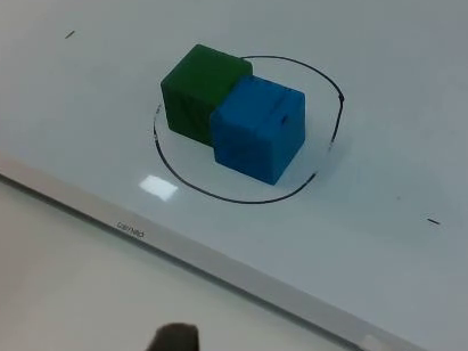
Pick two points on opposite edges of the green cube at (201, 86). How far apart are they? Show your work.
Physical span ≈ 6.7 cm
Opposite edges: (176, 131), (220, 53)
Span in pixels = √((220 - 176)² + (131 - 53)²) = 90 px
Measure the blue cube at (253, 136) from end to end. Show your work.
Physical span ≈ 6.7 cm
Opposite edges: (240, 171), (275, 83)
Span in pixels = √((275 - 240)² + (171 - 83)²) = 95 px
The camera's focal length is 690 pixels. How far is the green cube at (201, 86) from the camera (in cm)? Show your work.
Depth = focal length × physical span / span in pixels = 690 × 6.7 / 90 = 51.4 cm
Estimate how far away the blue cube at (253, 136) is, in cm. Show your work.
Depth = focal length × physical span / span in pixels = 690 × 6.7 / 95 = 48.7 cm
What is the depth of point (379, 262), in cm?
44.7
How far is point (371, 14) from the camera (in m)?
0.615
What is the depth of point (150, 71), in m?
0.588
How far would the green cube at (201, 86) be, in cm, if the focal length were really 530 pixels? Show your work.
Depth = focal length × physical span / span in pixels = 530 × 6.7 / 90 = 39.5 cm
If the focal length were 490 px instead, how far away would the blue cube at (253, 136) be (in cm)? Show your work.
Depth = focal length × physical span / span in pixels = 490 × 6.7 / 95 = 34.6 cm
